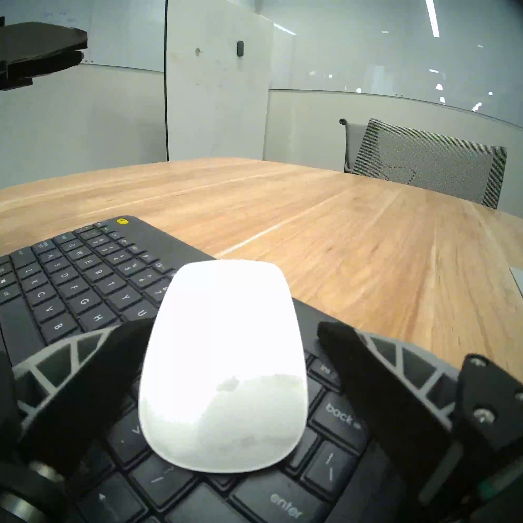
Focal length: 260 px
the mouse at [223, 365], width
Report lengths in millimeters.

56mm

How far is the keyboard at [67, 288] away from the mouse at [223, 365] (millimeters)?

117mm

